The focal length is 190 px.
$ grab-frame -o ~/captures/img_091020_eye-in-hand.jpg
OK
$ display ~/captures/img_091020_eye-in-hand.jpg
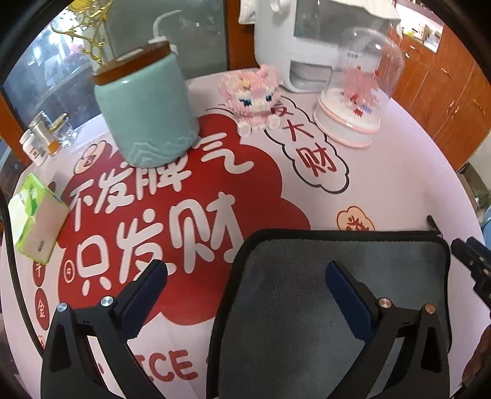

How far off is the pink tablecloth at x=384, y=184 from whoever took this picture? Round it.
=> 0.20 meters
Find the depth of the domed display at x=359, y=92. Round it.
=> 0.19 meters
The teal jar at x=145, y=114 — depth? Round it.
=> 0.15 meters
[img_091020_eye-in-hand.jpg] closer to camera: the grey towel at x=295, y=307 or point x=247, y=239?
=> the grey towel at x=295, y=307
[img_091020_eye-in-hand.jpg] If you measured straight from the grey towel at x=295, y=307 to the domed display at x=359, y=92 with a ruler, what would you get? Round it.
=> 0.27 meters
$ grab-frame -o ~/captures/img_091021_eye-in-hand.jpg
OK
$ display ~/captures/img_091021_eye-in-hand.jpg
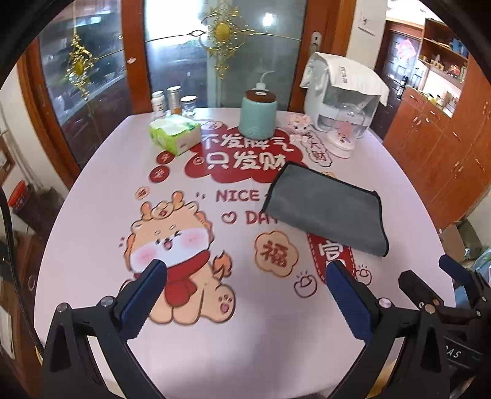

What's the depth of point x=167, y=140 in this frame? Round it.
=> 0.45 meters
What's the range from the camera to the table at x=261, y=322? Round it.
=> 0.26 meters
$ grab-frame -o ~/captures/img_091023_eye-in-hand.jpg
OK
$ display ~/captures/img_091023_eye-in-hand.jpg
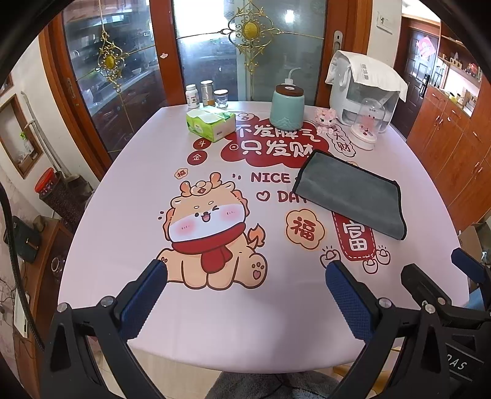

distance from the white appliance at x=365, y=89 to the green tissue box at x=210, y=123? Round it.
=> 0.57 meters
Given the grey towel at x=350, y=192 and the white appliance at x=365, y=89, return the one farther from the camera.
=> the white appliance
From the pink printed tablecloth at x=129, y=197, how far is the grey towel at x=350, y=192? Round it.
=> 0.55 meters
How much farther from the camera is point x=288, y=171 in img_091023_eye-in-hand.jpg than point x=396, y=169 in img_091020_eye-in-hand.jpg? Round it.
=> 0.24 meters
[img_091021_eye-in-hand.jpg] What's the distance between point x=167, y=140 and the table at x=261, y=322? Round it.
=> 0.47 meters
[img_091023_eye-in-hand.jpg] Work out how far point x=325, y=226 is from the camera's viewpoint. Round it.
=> 0.36 meters
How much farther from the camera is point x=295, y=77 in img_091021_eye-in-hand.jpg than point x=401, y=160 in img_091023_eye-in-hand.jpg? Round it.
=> 0.11 meters
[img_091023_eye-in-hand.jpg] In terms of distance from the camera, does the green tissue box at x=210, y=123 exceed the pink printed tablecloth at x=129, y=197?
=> yes
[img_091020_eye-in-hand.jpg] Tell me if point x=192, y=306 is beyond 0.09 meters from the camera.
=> yes
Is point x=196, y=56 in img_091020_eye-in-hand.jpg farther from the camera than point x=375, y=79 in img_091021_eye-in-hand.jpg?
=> no
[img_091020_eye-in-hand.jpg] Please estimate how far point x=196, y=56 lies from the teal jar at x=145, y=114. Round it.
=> 0.33 meters
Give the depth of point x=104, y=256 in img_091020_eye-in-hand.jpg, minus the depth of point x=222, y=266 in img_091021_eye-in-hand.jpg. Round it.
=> -0.15 meters
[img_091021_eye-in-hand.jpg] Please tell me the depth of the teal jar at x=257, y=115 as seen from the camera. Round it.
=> 0.48 meters
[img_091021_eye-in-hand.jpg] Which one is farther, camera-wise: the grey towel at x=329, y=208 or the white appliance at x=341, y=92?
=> the white appliance
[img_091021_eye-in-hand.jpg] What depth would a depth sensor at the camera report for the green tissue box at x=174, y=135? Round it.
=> 0.44 meters
